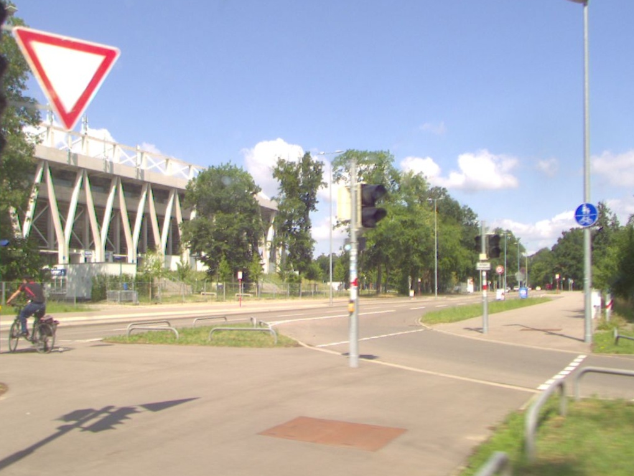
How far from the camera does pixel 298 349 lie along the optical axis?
1414cm

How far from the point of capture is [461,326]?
23.4m

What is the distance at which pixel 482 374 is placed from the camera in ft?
33.1

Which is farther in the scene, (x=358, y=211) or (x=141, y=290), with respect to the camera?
(x=141, y=290)

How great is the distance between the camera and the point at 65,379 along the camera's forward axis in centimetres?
917

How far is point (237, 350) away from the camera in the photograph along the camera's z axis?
13.6 metres

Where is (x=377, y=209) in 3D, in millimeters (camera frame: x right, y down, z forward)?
(1027, -458, 10568)

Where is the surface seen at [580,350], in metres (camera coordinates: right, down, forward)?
(6.08, 2.53, 14.46)

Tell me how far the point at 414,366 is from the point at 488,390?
9.47ft

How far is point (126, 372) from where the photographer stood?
974cm

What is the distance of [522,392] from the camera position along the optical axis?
26.6ft

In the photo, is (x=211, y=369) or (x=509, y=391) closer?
(x=509, y=391)

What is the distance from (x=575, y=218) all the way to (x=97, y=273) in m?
53.9

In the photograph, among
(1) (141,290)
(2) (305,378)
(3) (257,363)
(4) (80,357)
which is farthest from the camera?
(1) (141,290)

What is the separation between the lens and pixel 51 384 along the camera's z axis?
8.53 metres

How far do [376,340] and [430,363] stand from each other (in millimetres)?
5749

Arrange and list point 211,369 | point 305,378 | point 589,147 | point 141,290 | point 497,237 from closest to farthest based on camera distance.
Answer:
point 305,378 < point 211,369 < point 589,147 < point 497,237 < point 141,290

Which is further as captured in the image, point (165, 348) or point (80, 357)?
point (165, 348)

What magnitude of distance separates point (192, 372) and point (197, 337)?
6524mm

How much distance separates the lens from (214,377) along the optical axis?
9338 mm

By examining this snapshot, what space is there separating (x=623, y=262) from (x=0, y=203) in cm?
3072

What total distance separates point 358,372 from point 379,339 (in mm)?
8109

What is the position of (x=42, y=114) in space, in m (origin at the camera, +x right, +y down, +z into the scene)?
(-2.23, -0.96, 4.89)
